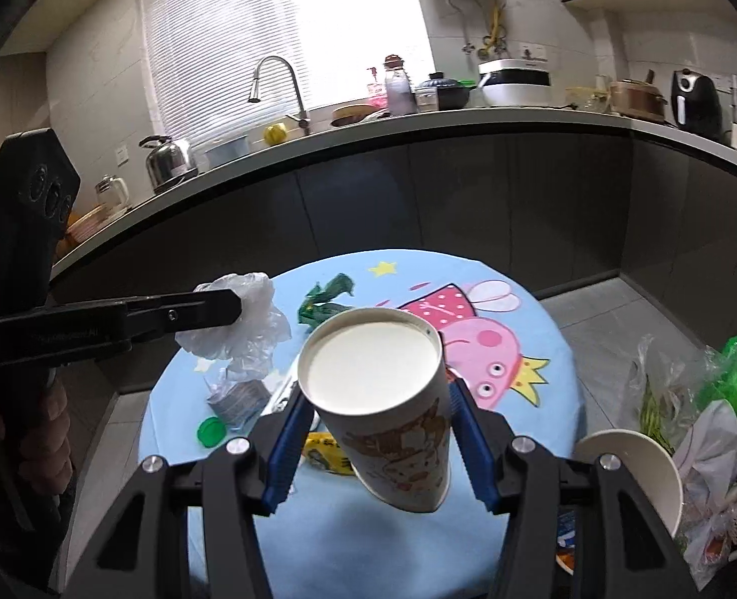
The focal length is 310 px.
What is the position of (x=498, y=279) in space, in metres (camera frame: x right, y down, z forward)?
(0.183, -0.028, 0.407)

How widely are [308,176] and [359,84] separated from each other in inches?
26.57

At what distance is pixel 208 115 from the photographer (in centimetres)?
112.1

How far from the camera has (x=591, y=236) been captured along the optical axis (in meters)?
1.03

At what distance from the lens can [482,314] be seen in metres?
0.36

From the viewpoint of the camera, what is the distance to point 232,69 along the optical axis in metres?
1.02

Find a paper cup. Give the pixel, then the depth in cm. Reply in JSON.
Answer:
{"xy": [381, 401], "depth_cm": 8.9}

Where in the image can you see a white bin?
(632, 470)

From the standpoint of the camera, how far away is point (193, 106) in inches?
42.63

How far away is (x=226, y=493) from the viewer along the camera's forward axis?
5.7cm

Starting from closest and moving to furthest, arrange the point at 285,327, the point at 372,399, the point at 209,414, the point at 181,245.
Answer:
the point at 372,399 → the point at 285,327 → the point at 209,414 → the point at 181,245

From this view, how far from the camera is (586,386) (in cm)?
78.0

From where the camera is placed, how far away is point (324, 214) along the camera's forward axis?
2.968 feet

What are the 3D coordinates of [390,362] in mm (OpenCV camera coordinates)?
(7, 21, 103)

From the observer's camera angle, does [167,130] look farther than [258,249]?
Yes

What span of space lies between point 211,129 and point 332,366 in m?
1.53

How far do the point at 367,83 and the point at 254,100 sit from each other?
0.50 meters

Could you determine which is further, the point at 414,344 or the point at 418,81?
the point at 418,81

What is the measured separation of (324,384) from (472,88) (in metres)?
1.41
